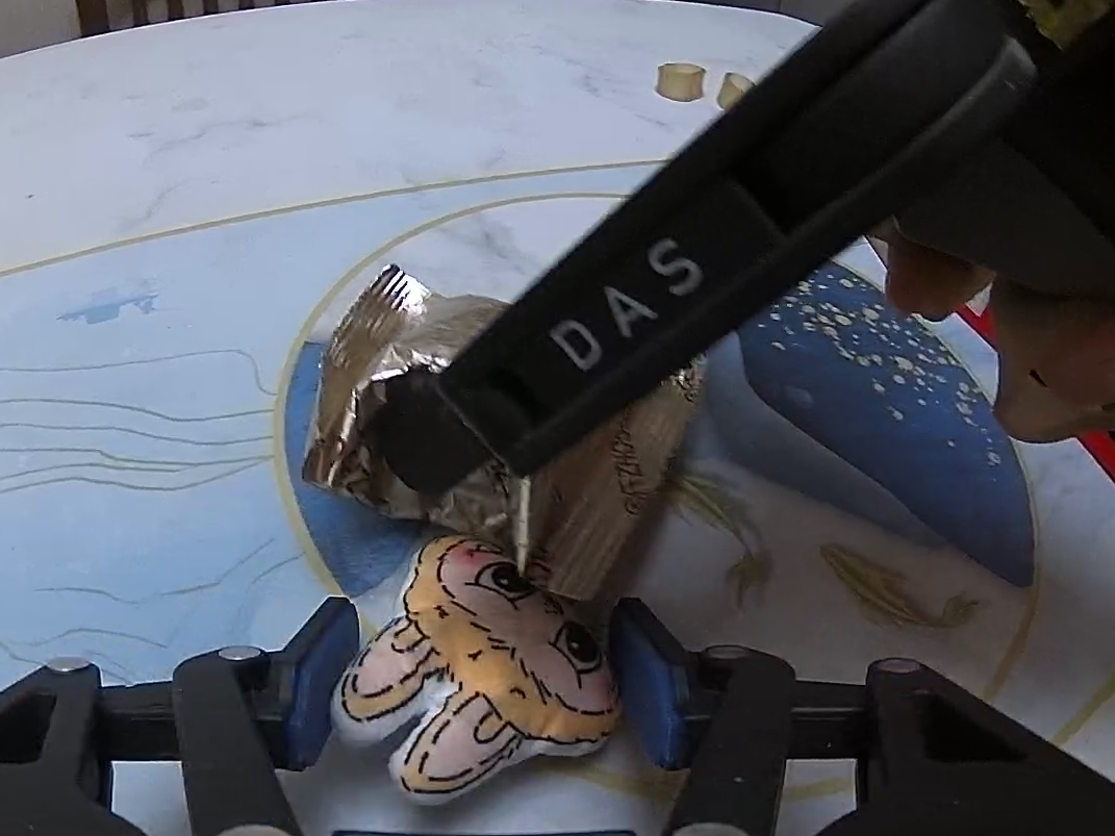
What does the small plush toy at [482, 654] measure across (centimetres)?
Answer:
3.8 centimetres
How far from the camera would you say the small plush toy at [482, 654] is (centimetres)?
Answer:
13.0 centimetres
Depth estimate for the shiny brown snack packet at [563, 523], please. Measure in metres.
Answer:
0.141 metres
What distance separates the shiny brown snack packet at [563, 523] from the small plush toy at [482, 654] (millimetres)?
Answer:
28 millimetres
